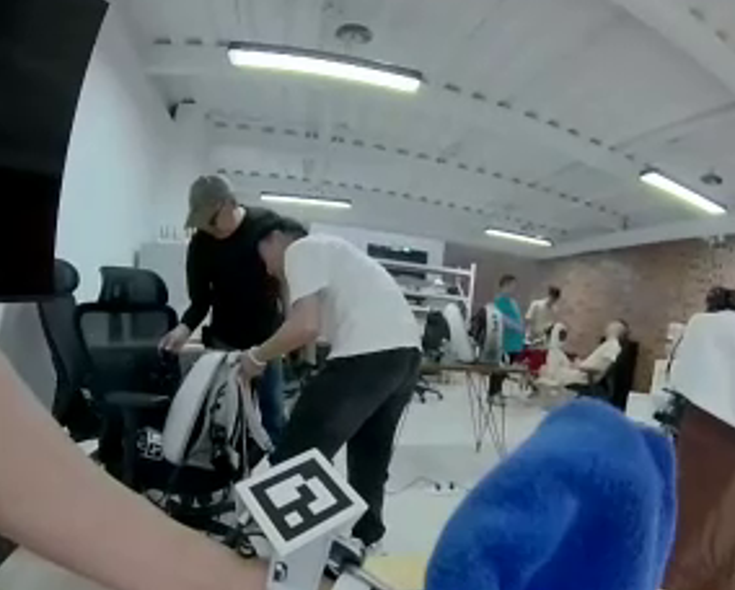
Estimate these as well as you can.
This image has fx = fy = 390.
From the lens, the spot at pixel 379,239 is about 18.1 feet away.
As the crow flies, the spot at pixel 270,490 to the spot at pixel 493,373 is 7.8 feet.
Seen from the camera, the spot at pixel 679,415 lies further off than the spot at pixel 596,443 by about 7.1 feet.
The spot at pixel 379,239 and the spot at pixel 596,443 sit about 18.0 feet from each other.
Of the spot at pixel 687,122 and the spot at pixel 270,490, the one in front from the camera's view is the spot at pixel 270,490.
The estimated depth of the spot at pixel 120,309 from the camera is 5.2 feet.
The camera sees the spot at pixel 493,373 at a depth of 7.9 feet.
